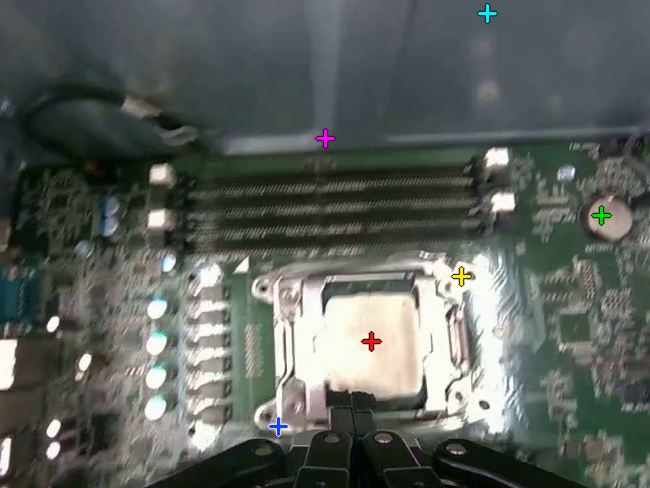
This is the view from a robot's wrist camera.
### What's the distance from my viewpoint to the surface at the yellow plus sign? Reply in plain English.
In this image, the depth of the surface at the yellow plus sign is roughly 19.1 cm.

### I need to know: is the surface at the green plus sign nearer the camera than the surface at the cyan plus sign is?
no

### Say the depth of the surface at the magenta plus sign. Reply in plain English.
The distance from the camera to the surface at the magenta plus sign is 19.5 cm.

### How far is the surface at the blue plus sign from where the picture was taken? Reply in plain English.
Along the camera's viewing axis, the surface at the blue plus sign is 17.7 cm out.

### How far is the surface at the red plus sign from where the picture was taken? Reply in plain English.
In this image, the depth of the surface at the red plus sign is roughly 17.8 cm.

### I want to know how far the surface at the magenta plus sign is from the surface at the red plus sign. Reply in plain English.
The surface at the magenta plus sign and the surface at the red plus sign are 9.5 cm apart.

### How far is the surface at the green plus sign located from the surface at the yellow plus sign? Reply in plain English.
Measured point to point, the surface at the green plus sign and the surface at the yellow plus sign are 7.2 cm apart.

